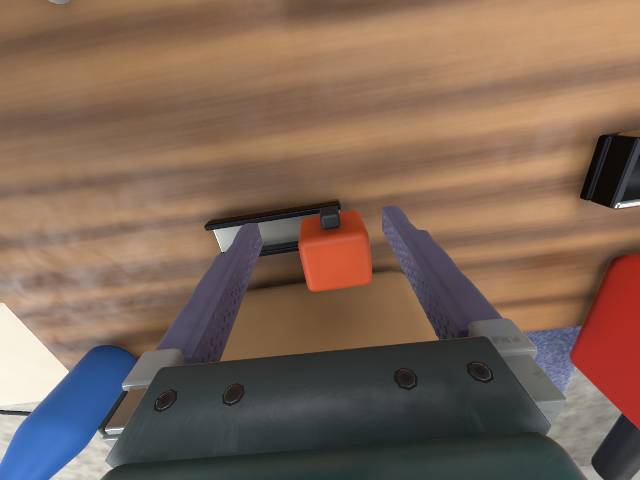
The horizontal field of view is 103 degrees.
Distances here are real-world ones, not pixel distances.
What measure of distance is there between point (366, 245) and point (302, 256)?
0.045m

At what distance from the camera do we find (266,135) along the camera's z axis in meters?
0.222

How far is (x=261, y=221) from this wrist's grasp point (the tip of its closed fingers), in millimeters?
87

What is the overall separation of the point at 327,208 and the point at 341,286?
0.059m

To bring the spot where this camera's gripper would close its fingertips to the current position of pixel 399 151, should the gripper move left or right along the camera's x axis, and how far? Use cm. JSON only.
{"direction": "right", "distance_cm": 7.2}

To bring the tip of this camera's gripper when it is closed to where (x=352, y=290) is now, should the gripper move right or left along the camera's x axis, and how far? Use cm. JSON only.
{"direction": "right", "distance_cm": 3.2}

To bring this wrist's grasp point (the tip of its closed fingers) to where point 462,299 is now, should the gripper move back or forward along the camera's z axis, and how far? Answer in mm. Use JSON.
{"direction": "back", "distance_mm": 85}

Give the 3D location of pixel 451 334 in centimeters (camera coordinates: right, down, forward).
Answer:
(4.1, 2.9, 7.9)

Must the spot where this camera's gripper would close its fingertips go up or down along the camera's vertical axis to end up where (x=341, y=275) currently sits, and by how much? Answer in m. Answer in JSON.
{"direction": "down", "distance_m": 0.035}

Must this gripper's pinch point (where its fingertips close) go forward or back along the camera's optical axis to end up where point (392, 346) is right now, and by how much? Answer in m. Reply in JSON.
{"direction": "back", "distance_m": 0.108}

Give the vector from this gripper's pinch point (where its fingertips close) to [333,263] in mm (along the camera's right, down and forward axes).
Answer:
(9, 26, 10)

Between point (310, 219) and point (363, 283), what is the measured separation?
0.213ft

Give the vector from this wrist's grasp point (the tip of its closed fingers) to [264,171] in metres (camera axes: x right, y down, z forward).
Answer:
(-0.052, -0.055, 0.068)

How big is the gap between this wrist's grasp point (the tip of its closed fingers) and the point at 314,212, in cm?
6.6

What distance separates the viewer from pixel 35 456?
23.8cm

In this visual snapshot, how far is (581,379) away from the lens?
1.599 metres

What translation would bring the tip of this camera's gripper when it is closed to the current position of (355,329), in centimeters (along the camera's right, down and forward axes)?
(2.9, 8.3, 4.2)

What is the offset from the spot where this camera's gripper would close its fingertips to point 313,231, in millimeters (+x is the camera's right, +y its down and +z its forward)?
(-5, 3, 14)

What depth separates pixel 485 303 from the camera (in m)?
0.081

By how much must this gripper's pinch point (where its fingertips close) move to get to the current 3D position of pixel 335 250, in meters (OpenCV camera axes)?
(0.010, 0.016, 0.006)
